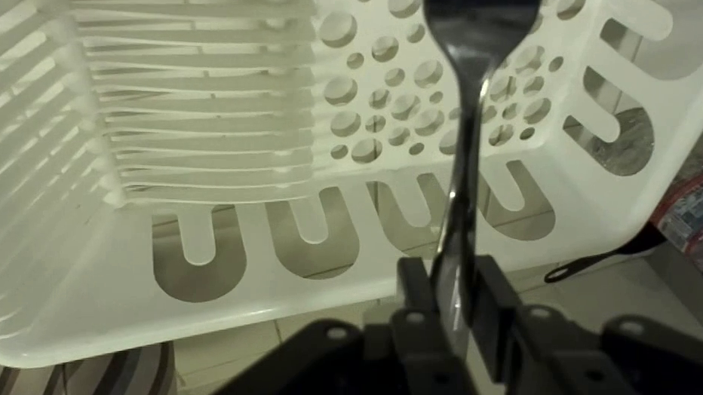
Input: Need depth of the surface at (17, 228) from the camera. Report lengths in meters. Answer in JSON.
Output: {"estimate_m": 0.303}
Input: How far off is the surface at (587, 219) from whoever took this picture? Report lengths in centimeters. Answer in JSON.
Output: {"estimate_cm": 43.7}
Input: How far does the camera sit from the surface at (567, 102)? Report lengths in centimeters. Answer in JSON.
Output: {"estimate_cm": 45.6}
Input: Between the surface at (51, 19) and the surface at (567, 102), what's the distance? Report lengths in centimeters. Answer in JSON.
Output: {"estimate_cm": 37.1}
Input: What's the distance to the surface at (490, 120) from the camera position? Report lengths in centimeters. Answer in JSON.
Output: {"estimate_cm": 45.3}
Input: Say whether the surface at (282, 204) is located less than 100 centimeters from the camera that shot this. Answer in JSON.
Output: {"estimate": true}
